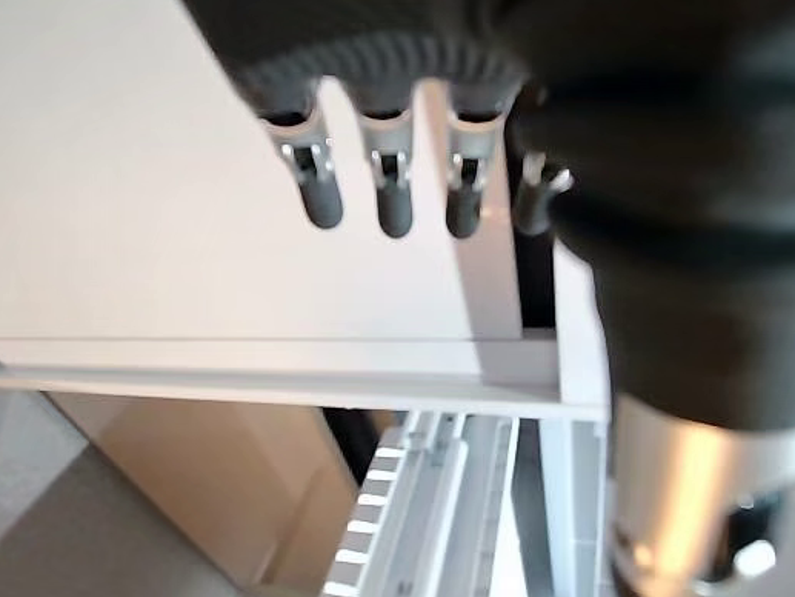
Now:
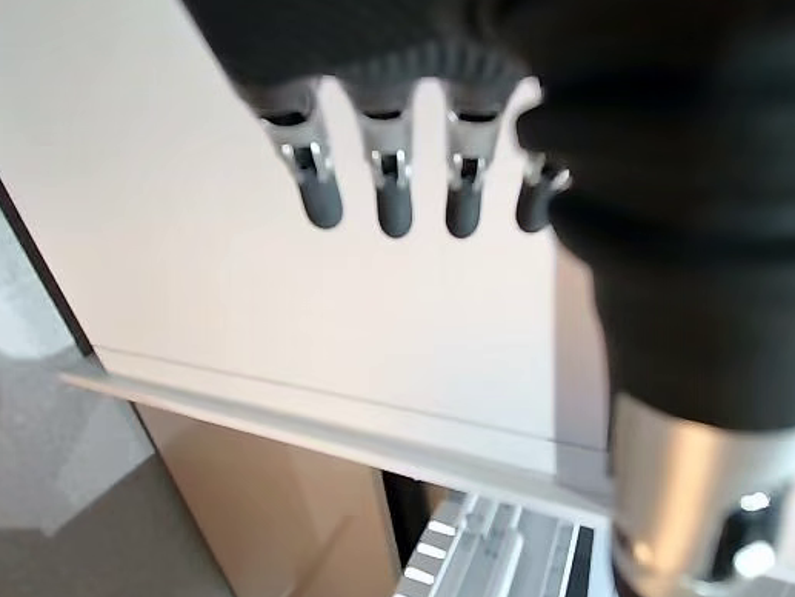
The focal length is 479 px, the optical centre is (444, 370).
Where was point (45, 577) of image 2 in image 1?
[1, 587]
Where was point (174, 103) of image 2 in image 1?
out of view
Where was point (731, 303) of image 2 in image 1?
on the gripper
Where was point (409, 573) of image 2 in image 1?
[362, 499]
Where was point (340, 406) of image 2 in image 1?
[255, 350]
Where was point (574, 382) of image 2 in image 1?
[478, 273]
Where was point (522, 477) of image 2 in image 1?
[450, 383]
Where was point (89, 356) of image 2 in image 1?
out of view
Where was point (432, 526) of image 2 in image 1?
[379, 453]
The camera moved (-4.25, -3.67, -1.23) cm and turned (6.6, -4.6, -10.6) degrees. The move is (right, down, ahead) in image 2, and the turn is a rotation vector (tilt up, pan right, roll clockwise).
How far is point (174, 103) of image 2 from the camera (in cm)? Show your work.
In image 1: out of view, so can't triangulate
Depth by eye ≈ 45.4 cm
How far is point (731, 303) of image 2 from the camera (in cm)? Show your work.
In image 1: it moves with the camera, so can't triangulate
Depth by eye ≈ 5.8 cm
